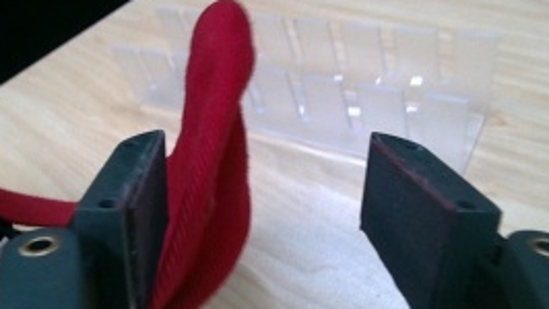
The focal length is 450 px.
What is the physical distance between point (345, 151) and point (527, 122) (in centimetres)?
12.3

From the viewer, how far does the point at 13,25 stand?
94.6 cm

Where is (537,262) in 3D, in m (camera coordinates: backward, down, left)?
(-0.069, 0.016, -0.038)

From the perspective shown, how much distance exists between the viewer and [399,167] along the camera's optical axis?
3.66 inches

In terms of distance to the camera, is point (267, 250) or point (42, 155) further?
point (42, 155)

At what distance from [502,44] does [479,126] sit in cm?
10.2

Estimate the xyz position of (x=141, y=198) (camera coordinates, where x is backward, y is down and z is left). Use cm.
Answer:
(-8.0, 0.8, 2.4)

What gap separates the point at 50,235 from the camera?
6.9 centimetres

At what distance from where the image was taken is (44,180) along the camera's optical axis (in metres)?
0.378

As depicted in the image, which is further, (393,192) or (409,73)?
(409,73)

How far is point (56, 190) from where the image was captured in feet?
1.204

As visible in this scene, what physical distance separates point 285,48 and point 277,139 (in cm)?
8.6

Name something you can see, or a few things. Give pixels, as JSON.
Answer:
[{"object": "cloth", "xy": [213, 141]}]

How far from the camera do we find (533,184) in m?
0.288

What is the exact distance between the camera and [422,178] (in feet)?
0.285

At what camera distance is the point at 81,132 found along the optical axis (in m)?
0.417

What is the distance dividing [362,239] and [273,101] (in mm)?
121

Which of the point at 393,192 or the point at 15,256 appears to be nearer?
the point at 15,256
